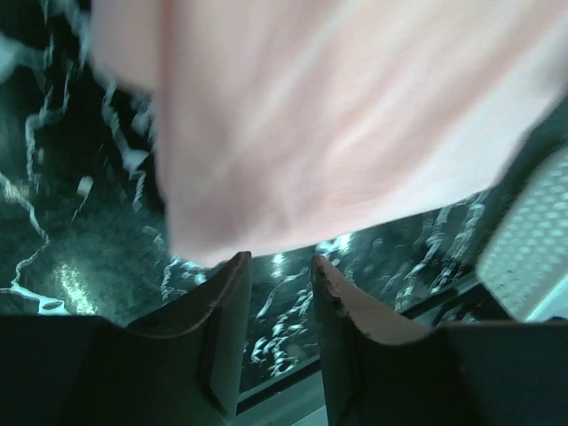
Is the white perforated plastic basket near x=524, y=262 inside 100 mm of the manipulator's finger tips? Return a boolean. False
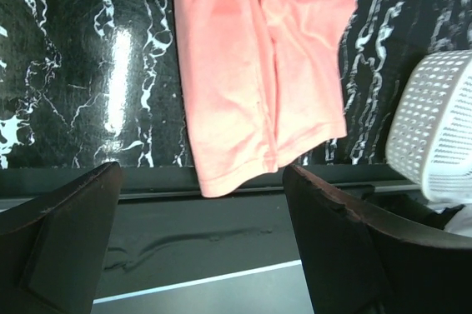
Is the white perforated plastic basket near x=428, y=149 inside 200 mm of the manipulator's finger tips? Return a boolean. False
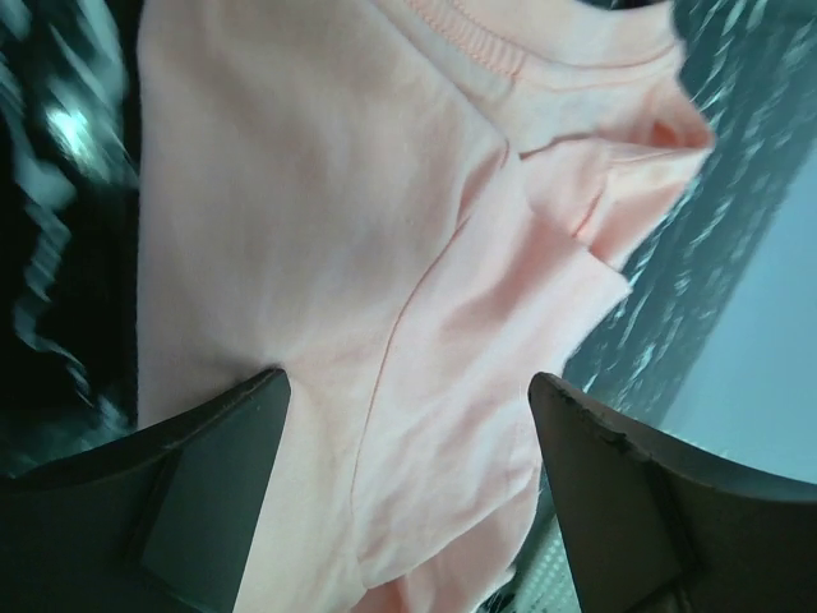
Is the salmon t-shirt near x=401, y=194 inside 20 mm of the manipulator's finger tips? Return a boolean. False
